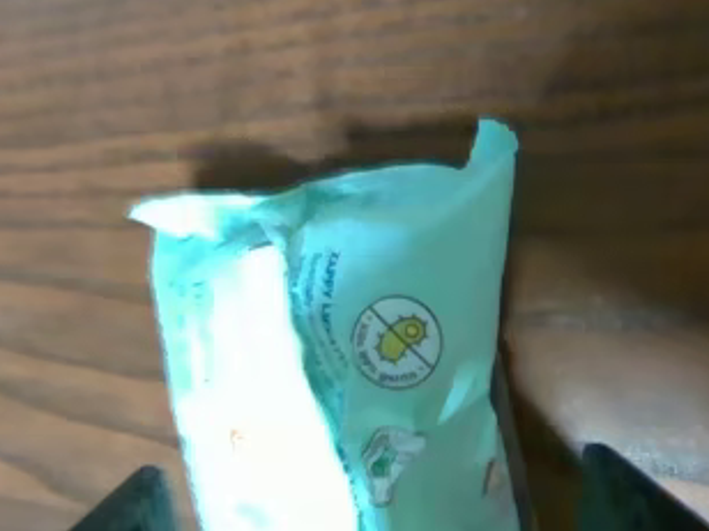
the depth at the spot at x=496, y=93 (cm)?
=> Looks like 13.5 centimeters.
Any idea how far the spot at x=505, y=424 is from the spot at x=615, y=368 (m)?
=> Roughly 0.022 meters in a straight line.
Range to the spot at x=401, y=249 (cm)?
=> Looks like 10.8 centimeters.
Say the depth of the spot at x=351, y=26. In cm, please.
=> About 14.6 centimeters.
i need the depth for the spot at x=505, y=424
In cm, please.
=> About 13.7 centimeters from the camera.
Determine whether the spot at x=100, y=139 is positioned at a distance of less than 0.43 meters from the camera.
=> yes
